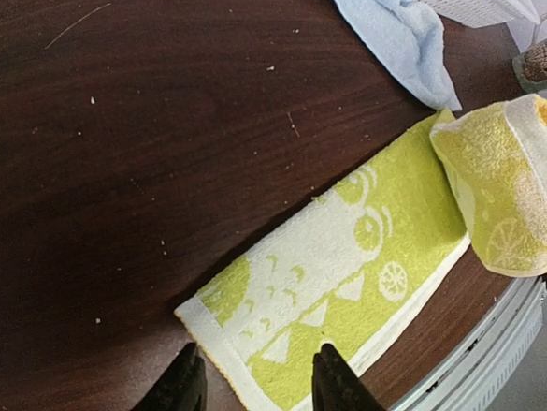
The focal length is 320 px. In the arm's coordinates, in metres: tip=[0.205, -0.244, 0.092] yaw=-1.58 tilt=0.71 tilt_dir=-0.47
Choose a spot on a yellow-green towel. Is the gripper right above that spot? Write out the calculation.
Yellow-green towel: pixel (342, 277)
Where the gripper would land: (214, 321)
Offset right in the image ~ 0.089 m
Offset up in the image ~ 0.020 m
Image right, in the arm's axes = (cos(yaw), sin(yaw)) = (cos(-1.58), sin(-1.58)) = (-0.009, -1.000)
Image up, in the arm's axes = (-sin(yaw), cos(yaw)) = (1.000, -0.009)
Move = offset right * image right + offset up * image up = 0.089 * (-0.009, -1.000) + 0.020 * (1.000, -0.009) = (0.019, -0.089) m
New position = tip + move = (0.205, -0.244) + (0.019, -0.089) = (0.224, -0.333) m
Length of the move = sqrt(0.019**2 + (-0.089)**2) = 0.091 m
Lined up (within 0.02 m)? 0.091 >= 0.02, so no
